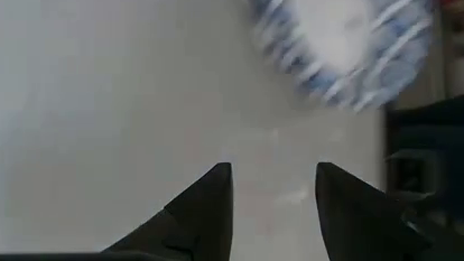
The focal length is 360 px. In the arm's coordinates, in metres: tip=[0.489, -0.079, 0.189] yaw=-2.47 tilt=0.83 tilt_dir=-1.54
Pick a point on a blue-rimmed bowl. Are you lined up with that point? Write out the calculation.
Blue-rimmed bowl: at (339, 8)
Going straight down, the gripper lands at: (125, 204)
Error right in the image ~ 0.174 m
Error up in the image ~ 0.186 m
Image right, in the arm's axes = (cos(yaw), sin(yaw)) = (cos(-2.47), sin(-2.47)) = (-0.783, -0.622)
Image up, in the arm's axes = (-sin(yaw), cos(yaw)) = (0.622, -0.783)
Move = error right * image right + error up * image up = 0.174 * (-0.783, -0.622) + 0.186 * (0.622, -0.783) = (-0.021, -0.254) m
New position = tip + move = (0.489, -0.079) + (-0.021, -0.254) = (0.468, -0.333) m
Distance to move = sqrt((-0.021)**2 + (-0.254)**2) = 0.255 m
Lined up (within 0.02 m)? 0.255 >= 0.02, so no
